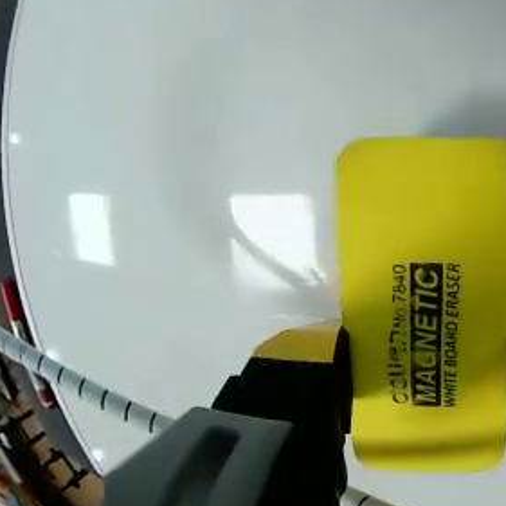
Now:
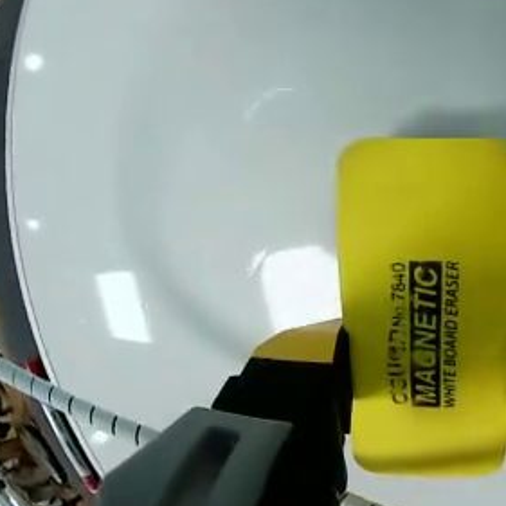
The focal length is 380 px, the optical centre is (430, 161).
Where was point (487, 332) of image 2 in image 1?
moved
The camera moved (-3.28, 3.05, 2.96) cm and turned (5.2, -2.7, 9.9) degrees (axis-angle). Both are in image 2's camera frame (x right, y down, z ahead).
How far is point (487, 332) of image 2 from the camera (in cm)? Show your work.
Same point in image 1: it moved, so can't triangulate
Depth by eye: about 8.8 cm
